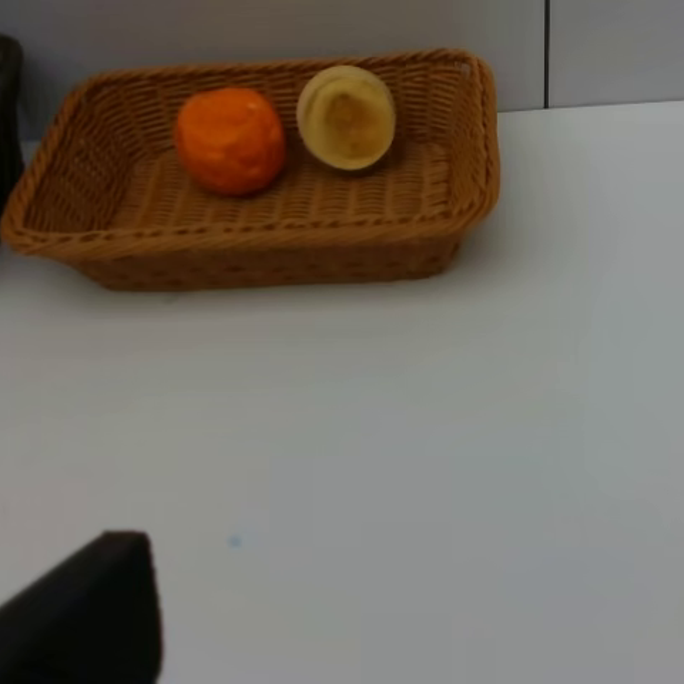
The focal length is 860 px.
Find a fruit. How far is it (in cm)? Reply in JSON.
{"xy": [231, 146], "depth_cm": 54.7}
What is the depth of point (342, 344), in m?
0.504
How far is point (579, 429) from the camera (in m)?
0.447
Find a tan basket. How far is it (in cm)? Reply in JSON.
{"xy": [104, 203], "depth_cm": 58.0}
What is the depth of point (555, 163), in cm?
61.7
